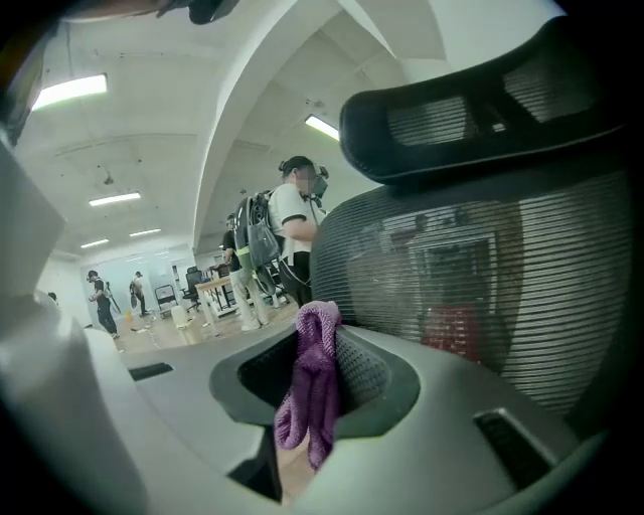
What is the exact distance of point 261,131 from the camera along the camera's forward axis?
2.30 meters

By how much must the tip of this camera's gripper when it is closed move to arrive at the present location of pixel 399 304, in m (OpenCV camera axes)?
(0.076, -0.010, 0.016)

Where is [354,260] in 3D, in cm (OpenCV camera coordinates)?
(3.4, 0.4, 15.6)

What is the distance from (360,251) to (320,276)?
0.06 metres

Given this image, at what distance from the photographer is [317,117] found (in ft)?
6.21

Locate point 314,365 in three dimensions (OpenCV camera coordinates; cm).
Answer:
(-0.5, 7.6, 9.2)

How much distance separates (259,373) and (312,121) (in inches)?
113.80

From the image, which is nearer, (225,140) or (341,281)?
(341,281)

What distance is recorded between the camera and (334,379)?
9.1 centimetres

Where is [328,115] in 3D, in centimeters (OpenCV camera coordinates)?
(12.5, -256.6, 219.6)

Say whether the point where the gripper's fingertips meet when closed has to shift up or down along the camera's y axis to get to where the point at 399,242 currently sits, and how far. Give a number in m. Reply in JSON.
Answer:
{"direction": "up", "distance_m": 0.065}

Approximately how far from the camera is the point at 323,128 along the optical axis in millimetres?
2138

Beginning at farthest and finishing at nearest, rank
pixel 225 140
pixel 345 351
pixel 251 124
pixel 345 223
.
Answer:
1. pixel 251 124
2. pixel 225 140
3. pixel 345 223
4. pixel 345 351

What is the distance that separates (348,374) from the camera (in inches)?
3.31

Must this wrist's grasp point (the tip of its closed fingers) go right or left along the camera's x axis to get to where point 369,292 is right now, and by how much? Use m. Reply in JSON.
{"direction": "right", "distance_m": 0.053}

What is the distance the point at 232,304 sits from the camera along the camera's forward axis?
311.1cm

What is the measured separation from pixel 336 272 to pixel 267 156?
156.62 inches

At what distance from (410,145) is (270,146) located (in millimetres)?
3695

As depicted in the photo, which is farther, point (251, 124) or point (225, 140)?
point (251, 124)

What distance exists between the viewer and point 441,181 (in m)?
0.11

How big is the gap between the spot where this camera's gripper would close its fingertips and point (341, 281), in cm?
6.7

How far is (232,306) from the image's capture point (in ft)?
9.96

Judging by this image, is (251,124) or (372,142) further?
(251,124)

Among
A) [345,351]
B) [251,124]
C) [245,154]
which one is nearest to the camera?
[345,351]

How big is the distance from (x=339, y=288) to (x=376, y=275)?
4.3 centimetres

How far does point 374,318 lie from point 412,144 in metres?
0.17

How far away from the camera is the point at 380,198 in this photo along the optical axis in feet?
0.48
